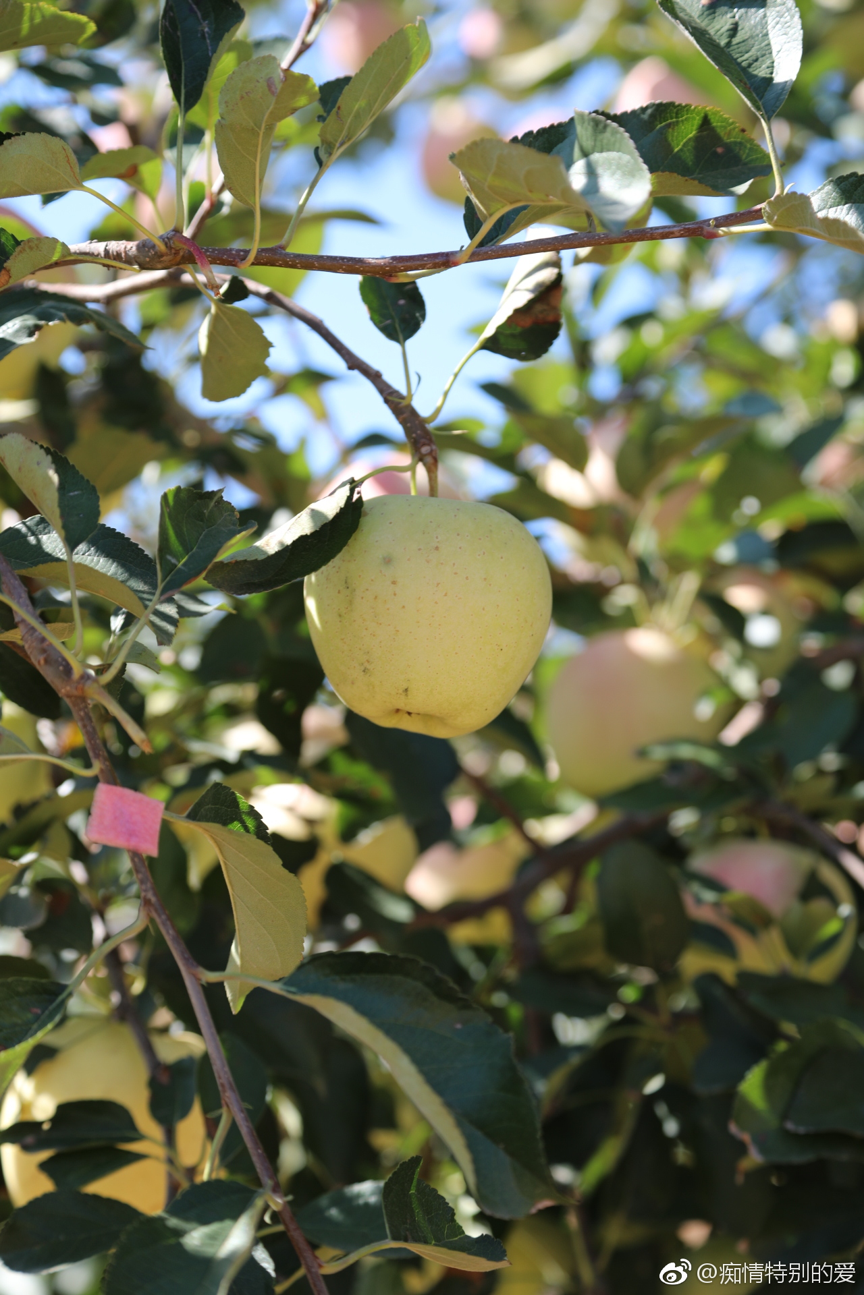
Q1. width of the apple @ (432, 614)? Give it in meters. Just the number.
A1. 0.080

